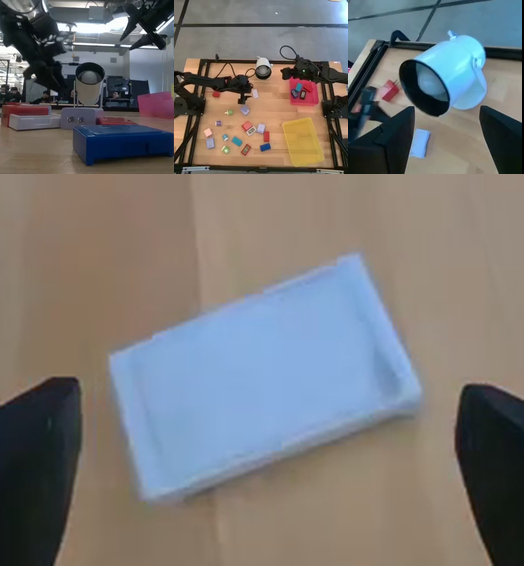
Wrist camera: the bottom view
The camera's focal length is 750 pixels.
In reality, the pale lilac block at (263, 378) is 36 millimetres wide.
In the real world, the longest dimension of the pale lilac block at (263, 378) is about 62 millimetres.
